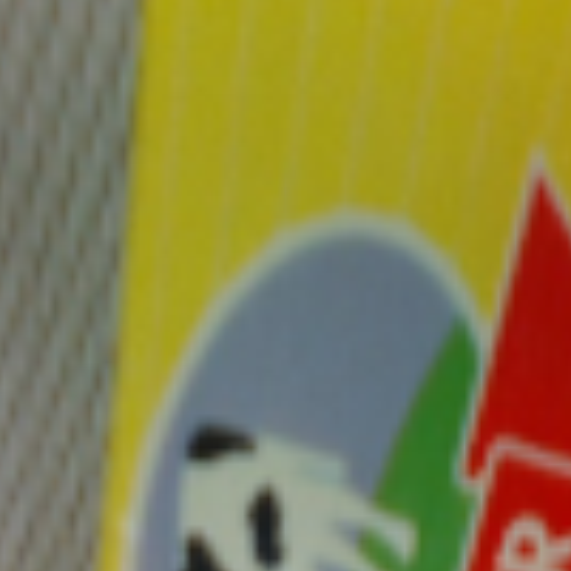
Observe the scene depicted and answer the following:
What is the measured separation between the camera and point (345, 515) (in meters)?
0.084

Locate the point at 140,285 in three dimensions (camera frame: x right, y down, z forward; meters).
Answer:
(-0.011, 0.000, 0.078)

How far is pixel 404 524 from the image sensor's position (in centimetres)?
8.4

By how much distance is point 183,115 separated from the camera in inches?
2.91

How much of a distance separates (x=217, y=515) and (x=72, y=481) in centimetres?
2.1

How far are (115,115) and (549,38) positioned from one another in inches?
1.43

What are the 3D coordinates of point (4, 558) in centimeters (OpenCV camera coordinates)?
(-2.8, 2.0, 10.2)

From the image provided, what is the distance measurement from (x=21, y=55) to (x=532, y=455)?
0.155ft

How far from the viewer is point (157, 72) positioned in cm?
7.3

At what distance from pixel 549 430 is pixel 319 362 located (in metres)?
0.018

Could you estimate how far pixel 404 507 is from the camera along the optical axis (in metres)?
0.083

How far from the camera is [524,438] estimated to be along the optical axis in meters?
0.081

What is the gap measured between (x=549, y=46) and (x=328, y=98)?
0.015 metres

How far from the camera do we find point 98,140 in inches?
3.45

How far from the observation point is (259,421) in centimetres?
8.2

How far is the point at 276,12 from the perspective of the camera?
0.071 metres

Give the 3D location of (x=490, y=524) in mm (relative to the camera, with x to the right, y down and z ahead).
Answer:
(16, 14, 83)
